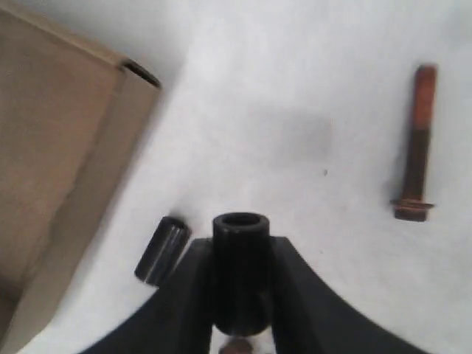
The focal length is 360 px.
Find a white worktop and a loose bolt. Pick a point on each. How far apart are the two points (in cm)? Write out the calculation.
White worktop: at (310, 88), depth ≈ 21.4 cm
Loose bolt: at (417, 144), depth ≈ 21.1 cm
Gap across the image ≈ 6.9 cm
Depth gap = 21.4 - 21.1 = 0.3 cm
Straight-line distance = √(gap across the image² + depth gap²) = √(6.9² + 0.3²) = 6.9 cm
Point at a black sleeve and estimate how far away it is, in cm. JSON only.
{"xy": [241, 284], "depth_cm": 10.1}
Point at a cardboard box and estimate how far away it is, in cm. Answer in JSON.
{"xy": [66, 141], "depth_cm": 22.6}
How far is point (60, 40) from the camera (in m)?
0.223
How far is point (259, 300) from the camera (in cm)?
10.3
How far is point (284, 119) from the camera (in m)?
0.217
